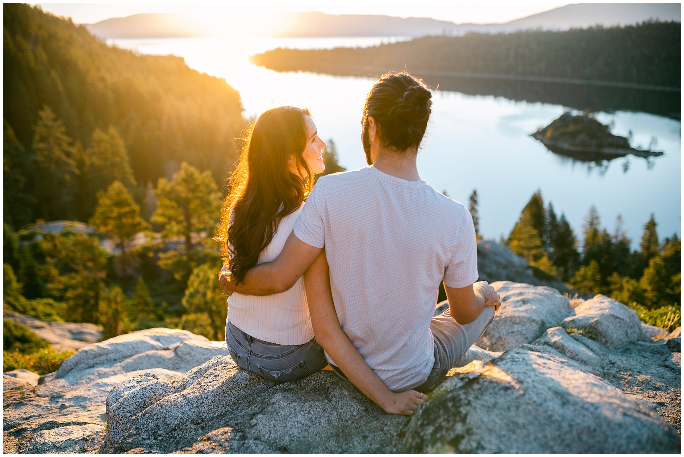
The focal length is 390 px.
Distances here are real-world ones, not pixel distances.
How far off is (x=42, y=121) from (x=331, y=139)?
1314 inches

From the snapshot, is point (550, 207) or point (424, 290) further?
point (550, 207)

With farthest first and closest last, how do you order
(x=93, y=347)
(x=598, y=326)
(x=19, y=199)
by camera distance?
(x=19, y=199), (x=93, y=347), (x=598, y=326)

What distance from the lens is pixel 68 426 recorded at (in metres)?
3.68

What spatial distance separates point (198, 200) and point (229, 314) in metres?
24.9

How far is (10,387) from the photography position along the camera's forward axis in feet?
15.3

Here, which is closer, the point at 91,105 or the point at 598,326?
the point at 598,326

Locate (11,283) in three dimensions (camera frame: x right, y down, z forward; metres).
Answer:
(-17.70, 2.97, 21.14)

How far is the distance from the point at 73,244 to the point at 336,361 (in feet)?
90.1

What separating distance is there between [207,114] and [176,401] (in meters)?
70.7

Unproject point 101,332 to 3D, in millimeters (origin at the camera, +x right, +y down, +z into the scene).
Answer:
(-9981, 4328, 16391)

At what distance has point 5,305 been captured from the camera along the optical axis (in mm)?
18625

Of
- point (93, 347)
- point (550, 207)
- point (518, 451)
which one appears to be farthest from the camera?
point (550, 207)

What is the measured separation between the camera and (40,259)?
1213 inches

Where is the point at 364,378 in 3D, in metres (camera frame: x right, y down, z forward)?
(0.14, 0.94, 2.48)

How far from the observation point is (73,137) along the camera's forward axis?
54.6 m

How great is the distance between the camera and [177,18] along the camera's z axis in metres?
29.9

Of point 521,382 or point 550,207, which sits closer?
point 521,382

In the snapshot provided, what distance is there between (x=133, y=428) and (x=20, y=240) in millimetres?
39034

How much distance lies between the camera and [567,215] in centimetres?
6103

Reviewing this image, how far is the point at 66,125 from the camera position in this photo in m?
55.5

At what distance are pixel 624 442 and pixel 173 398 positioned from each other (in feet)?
9.38

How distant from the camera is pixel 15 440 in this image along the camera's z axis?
3.53 metres
